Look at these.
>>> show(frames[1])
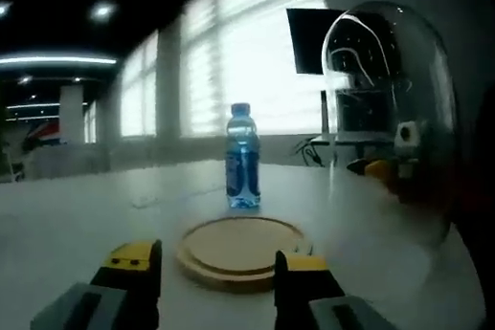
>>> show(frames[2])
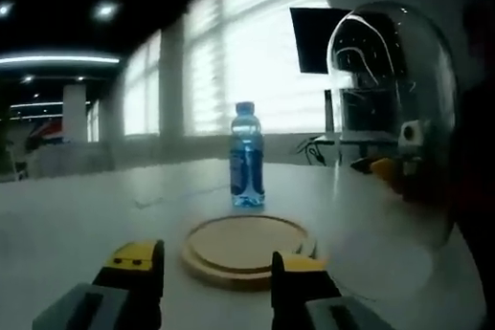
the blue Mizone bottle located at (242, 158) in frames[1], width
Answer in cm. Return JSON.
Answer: {"answer_cm": 6.8}
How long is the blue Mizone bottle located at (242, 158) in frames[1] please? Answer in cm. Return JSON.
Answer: {"answer_cm": 21.5}
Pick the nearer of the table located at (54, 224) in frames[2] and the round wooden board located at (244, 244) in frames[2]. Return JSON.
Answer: {"answer": "round wooden board"}
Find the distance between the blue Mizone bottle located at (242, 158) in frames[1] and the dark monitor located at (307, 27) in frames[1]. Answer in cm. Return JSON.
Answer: {"answer_cm": 93.6}
